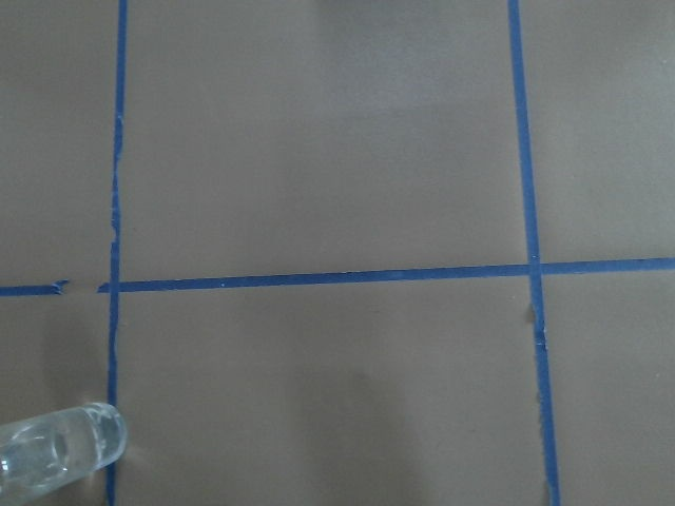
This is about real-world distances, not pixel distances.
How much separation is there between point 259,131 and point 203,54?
0.106 metres

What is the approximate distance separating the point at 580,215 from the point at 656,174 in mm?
75

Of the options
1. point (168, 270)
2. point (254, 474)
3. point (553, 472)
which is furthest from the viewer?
point (168, 270)

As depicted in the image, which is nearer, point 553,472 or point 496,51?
point 553,472

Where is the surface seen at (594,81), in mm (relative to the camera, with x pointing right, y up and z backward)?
(234, 155, -445)

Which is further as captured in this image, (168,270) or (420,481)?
(168,270)

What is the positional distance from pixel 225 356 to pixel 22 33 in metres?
0.425

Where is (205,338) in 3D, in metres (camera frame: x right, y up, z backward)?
(-0.128, -0.084, -0.468)

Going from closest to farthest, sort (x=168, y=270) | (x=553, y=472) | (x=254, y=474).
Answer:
(x=553, y=472) < (x=254, y=474) < (x=168, y=270)

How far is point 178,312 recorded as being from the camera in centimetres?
47.4

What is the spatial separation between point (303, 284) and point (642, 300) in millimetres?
298

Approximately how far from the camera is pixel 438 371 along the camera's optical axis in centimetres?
43.5

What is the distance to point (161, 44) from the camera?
510mm

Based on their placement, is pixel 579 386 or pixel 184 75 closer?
pixel 579 386

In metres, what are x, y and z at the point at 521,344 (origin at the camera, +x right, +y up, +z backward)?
(0.160, -0.082, -0.428)

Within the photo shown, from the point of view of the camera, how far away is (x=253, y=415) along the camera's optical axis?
1.487ft

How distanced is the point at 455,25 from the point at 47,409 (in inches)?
21.58

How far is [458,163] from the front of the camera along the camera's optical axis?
0.454m

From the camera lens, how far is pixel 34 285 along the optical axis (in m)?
0.499

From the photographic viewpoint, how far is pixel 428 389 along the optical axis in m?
0.435

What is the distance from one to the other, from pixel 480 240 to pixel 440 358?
11.3 cm

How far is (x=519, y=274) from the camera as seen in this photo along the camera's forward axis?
17.13 inches

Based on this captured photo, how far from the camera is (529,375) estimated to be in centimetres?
42.5
